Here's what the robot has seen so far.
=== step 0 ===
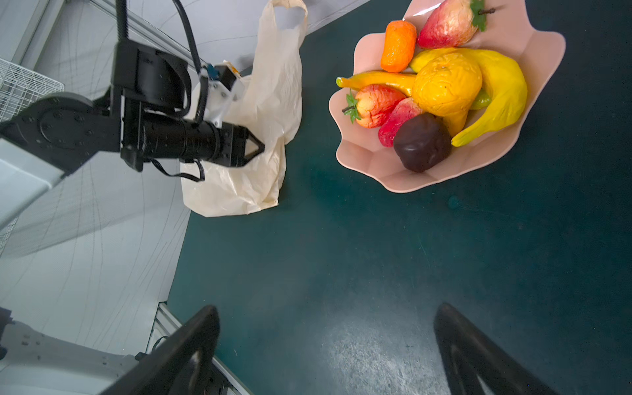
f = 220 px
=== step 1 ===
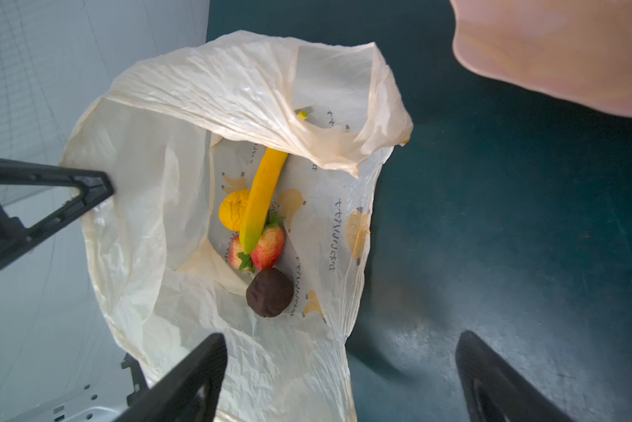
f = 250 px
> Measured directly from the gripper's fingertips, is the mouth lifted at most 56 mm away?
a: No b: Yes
a
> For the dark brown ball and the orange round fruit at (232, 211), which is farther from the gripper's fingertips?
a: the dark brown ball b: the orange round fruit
b
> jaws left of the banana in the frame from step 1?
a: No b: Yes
a
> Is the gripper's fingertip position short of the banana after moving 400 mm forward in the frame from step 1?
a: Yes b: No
b
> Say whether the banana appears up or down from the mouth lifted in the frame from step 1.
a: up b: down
b
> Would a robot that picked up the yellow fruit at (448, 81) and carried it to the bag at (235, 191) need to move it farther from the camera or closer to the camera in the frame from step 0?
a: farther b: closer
a
